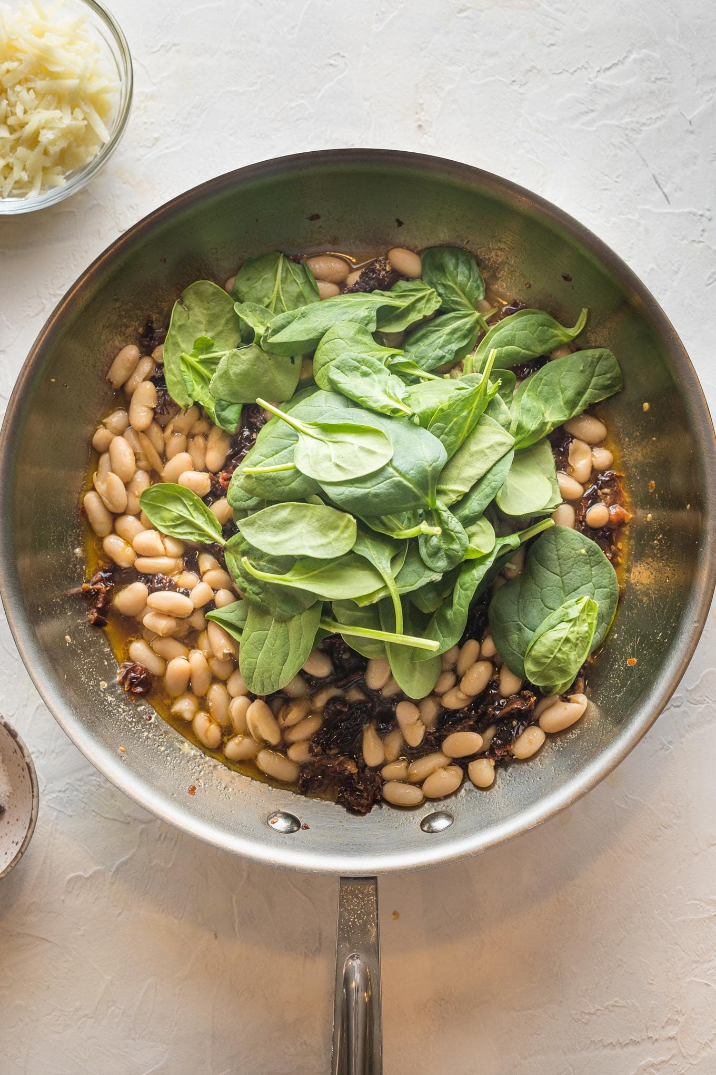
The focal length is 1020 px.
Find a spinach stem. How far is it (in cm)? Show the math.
Pixel: (379, 634)
Opposite edges: (321, 624), (439, 646)
Size in the image = √((439 − 321)² + (646 − 624)²) = 120 px
True size ≈ 4.8 cm
Distance from the camera = focal length × true size ÷ size in the image = 1020 × 4.8 ÷ 120 = 40.8 cm
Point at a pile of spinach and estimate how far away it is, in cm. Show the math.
Pixel: (389, 472)
Opposite edges: (192, 285), (582, 659)
Size in the image = √((582 − 192)² + (659 − 285)²) = 540 px
True size ≈ 22.7 cm
Distance from the camera = focal length × true size ÷ size in the image = 1020 × 22.7 ÷ 540 = 42.9 cm
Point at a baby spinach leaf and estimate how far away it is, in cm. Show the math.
Pixel: (348, 309)
Opposite edges: (262, 339), (436, 296)
Size in the image = √((436 − 262)² + (339 − 296)²) = 179 px
True size ≈ 7.8 cm
Distance from the camera = focal length × true size ÷ size in the image = 1020 × 7.8 ÷ 179 = 44.4 cm
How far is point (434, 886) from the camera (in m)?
0.463
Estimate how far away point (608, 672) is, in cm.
46.0
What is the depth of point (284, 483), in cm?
41.6
